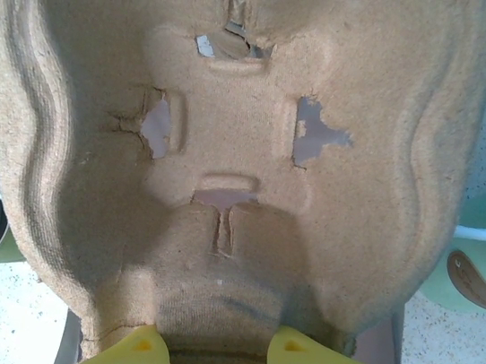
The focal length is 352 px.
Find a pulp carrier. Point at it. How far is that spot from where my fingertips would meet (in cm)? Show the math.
Where the fingertips would meet: at (220, 348), depth ≈ 9.3 cm
Pulp carrier: at (232, 134), depth ≈ 11.5 cm
Ahead = object depth - fingertip depth = 11.5 - 9.3 = 2.2 cm
Right of the fingertips ≈ 0.4 cm
Down from the fingertips ≈ -6.2 cm
Distance = sqrt(ahead^2 + right^2 + down^2) = sqrt(2.2^2 + 0.4^2 + (-6.2)^2) = 6.6 cm
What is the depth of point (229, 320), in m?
0.084
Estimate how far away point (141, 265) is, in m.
0.094
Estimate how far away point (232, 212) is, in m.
0.109
